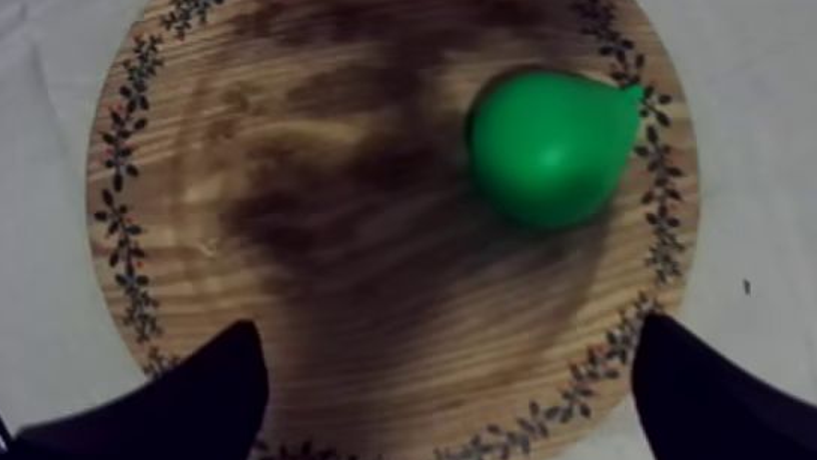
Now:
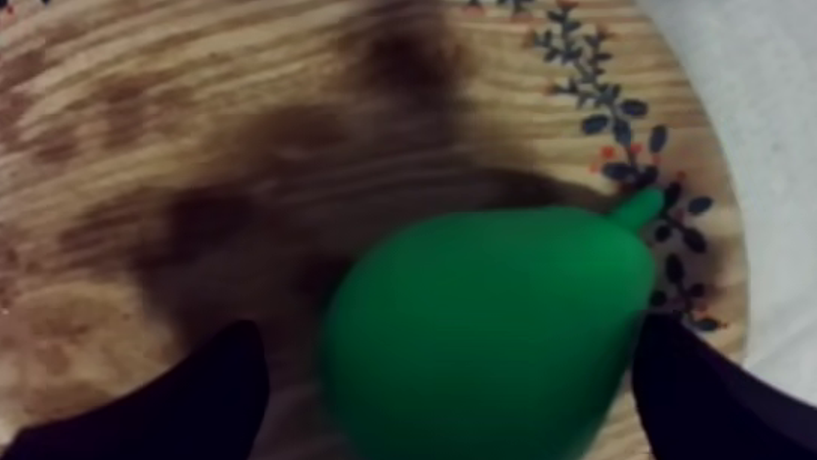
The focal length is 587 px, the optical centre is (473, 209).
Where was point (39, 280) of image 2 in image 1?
[264, 119]
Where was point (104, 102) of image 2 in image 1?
[335, 16]
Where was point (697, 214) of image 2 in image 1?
[663, 104]
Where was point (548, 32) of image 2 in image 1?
[584, 3]
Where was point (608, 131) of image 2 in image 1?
[613, 55]
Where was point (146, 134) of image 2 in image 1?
[361, 35]
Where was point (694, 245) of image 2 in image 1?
[663, 122]
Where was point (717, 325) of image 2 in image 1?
[680, 173]
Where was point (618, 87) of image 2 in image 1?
[618, 33]
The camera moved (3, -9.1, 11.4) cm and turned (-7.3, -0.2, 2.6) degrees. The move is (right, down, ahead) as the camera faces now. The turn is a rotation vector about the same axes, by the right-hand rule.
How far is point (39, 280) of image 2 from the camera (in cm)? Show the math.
In image 1: (264, 119)
Lens distortion: too large to triangulate
Depth ~ 13.9 cm
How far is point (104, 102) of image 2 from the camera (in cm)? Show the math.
In image 1: (335, 16)
Lens distortion: too large to triangulate
Depth ~ 13.2 cm
